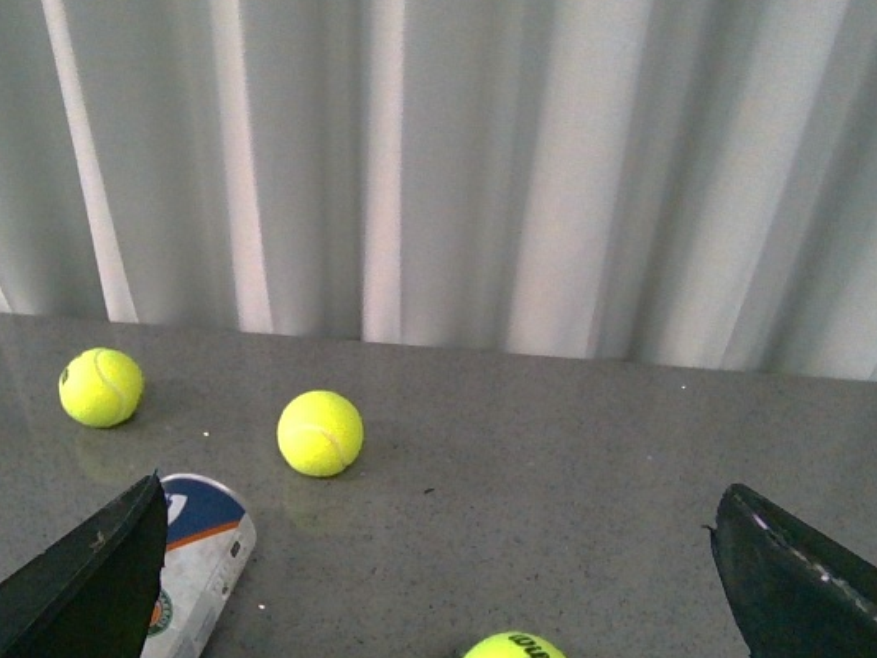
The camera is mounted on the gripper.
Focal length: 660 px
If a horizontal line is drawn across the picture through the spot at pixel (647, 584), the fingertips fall above it.
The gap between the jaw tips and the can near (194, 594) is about 30.5 centimeters.
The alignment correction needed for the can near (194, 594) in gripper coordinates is 11.0 centimeters left and 22.8 centimeters down.
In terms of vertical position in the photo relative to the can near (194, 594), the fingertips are further up.
